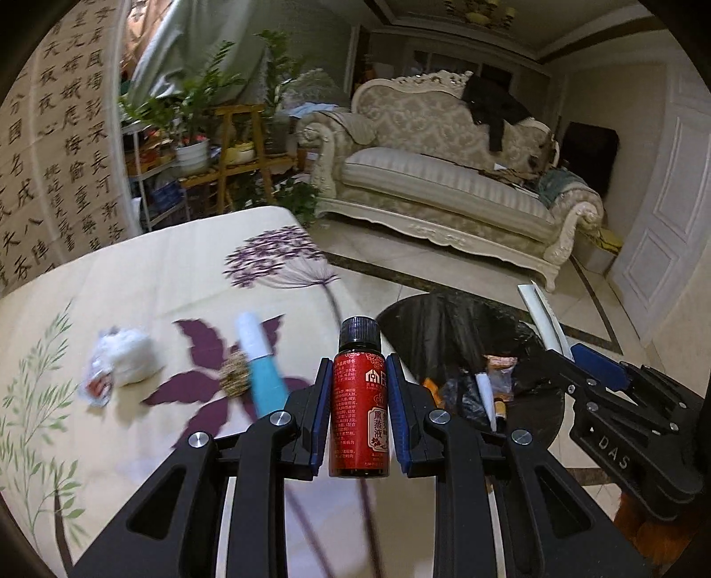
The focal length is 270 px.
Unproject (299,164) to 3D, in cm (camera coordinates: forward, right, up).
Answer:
(246.0, -59.2, 135.0)

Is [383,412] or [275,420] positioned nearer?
[275,420]

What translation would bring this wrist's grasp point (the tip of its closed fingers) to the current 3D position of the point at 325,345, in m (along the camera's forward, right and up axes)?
(0.072, -0.025, 0.000)

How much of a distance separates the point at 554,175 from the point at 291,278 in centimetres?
184.0

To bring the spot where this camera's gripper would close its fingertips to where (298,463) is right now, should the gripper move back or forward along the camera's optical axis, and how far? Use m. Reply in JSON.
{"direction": "back", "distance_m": 0.068}

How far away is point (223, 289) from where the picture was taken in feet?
0.78

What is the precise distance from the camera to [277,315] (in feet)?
0.72

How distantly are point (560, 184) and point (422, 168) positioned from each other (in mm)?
882

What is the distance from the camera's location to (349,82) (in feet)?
11.62

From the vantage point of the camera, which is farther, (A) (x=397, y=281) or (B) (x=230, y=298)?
(A) (x=397, y=281)

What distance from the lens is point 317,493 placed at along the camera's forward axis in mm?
122

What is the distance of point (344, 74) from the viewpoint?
3.35m

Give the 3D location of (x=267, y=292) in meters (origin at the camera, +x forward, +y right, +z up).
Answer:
(0.240, -0.084, 0.006)

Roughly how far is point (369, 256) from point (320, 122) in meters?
0.83

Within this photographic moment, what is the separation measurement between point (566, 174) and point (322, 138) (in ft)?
4.97

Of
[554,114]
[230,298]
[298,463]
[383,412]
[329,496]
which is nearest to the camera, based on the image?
[298,463]

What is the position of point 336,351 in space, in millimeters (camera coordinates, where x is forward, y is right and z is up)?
(200, -16, -39)

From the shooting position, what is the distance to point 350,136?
4.533ft

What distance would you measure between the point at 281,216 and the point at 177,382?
264 mm

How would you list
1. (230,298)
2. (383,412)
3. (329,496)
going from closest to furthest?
(383,412), (329,496), (230,298)

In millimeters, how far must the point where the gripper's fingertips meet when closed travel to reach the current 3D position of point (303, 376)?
65

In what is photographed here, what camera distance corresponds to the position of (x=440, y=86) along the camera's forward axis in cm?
154.5

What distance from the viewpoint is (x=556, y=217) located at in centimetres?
120.7

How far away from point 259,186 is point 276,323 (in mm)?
1213

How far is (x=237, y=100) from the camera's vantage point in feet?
3.70

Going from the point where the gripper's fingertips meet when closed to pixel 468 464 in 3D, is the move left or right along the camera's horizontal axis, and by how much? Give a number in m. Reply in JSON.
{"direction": "right", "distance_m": 0.027}

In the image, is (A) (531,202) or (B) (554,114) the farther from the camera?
(B) (554,114)
